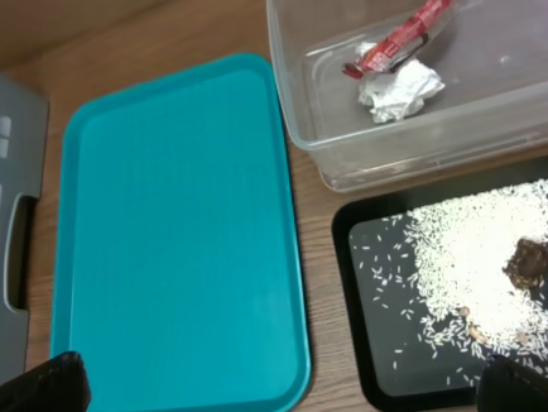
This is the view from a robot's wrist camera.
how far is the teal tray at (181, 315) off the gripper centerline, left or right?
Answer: 11.0 cm left.
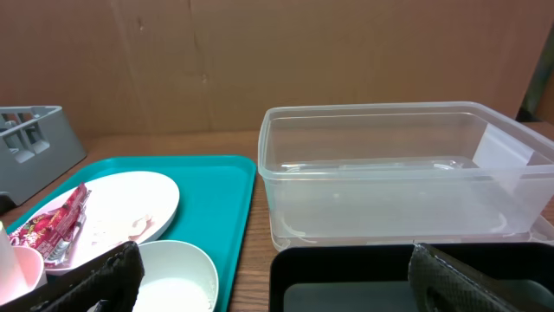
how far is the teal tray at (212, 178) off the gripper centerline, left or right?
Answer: 10.3 cm left.
